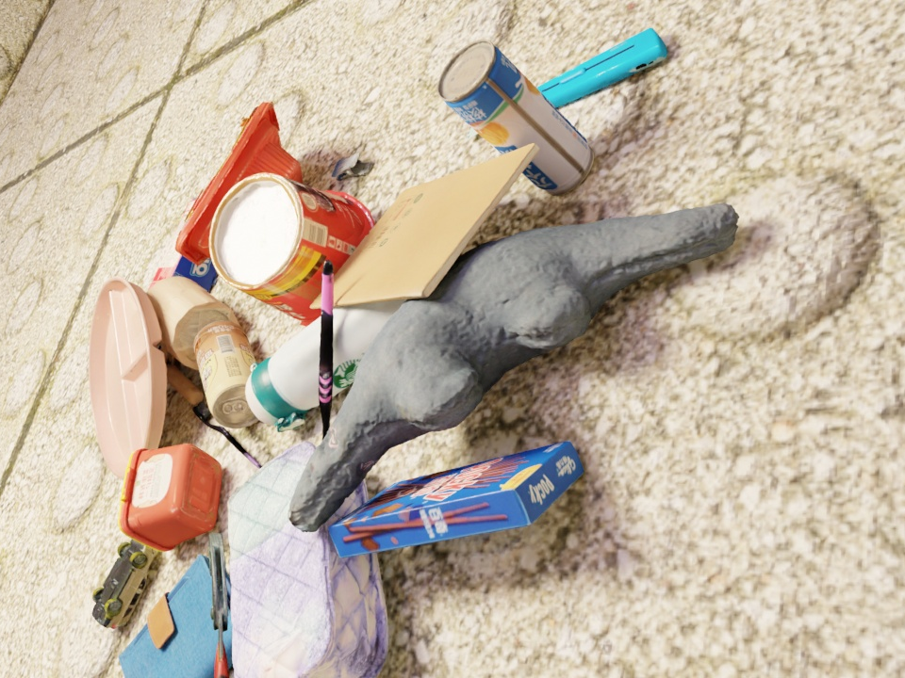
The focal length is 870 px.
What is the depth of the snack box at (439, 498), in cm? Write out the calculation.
Opposite edges: (330, 535), (583, 474)
Physical size across the view ≈ 17.4 cm
Size in pixels = √((583 - 330)² + (535 - 474)²) = 260 px
Distance from the camera = focal length · physical size / size in pixels = 870 · 17.4 / 260 = 58.2 cm
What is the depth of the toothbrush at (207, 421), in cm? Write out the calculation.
Opposite edges: (197, 403), (257, 468)
Physical size across the view ≈ 8.8 cm
Size in pixels = √((257 - 197)² + (468 - 403)²) = 88 px
Distance from the camera = focal length · physical size / size in pixels = 870 · 8.8 / 88 = 87.0 cm
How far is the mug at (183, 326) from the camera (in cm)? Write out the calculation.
Opposite edges: (155, 280), (197, 369)
Physical size across the view ≈ 11.1 cm
Size in pixels = √((197 - 155)² + (369 - 280)²) = 98 px
Distance from the camera = focal length · physical size / size in pixels = 870 · 11.1 / 98 = 98.5 cm
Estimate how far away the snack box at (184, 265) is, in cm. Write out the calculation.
Opposite edges: (193, 204), (152, 284)
Physical size across the view ≈ 11.1 cm
Size in pixels = √((193 - 152)² + (284 - 204)²) = 90 px
Distance from the camera = focal length · physical size / size in pixels = 870 · 11.1 / 90 = 107.3 cm
